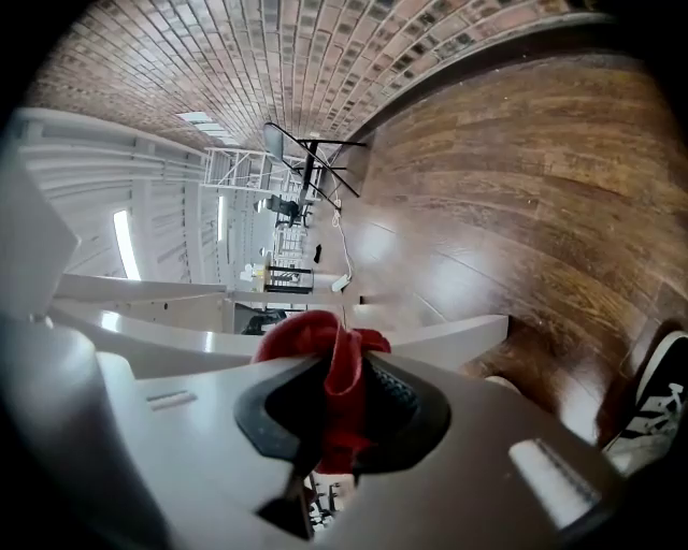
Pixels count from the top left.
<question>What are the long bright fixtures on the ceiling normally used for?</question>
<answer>They are normally used to light up the room.</answer>
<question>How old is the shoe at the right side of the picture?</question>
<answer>The photo can't show how old the shoe is.</answer>
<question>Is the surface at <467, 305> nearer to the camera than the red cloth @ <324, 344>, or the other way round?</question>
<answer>the red cloth @ <324, 344></answer>
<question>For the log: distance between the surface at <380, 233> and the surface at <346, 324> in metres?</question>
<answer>0.679 m</answer>
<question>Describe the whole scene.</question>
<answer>A wide, round camera view, turned on its side, shows a room with a brick wall, a brown wood-look floor and bright ceiling lights. In the foreground, a pale gripper with dark fingertips has red fabric between its jaws. Furniture and other items stand in the background, and part of a black and white shoe shows at the right edge.</answer>
